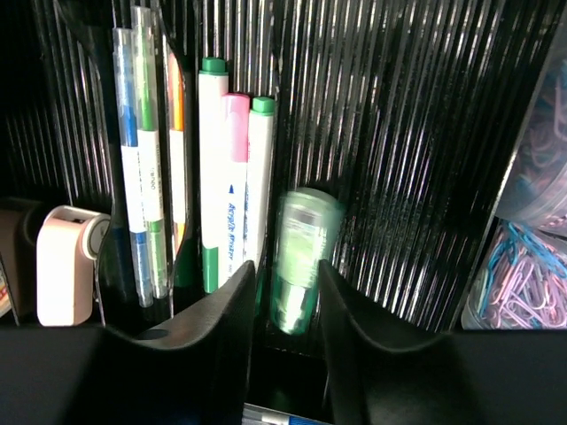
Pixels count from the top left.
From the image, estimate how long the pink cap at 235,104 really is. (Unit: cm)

3.0 centimetres.

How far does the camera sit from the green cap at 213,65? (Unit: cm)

15.0 centimetres.

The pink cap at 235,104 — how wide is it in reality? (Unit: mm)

10 millimetres.

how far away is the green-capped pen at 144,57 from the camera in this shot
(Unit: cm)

15.5 centimetres.

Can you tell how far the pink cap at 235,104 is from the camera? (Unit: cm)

15.3 centimetres.

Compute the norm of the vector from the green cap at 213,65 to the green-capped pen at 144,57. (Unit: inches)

1.3 inches.

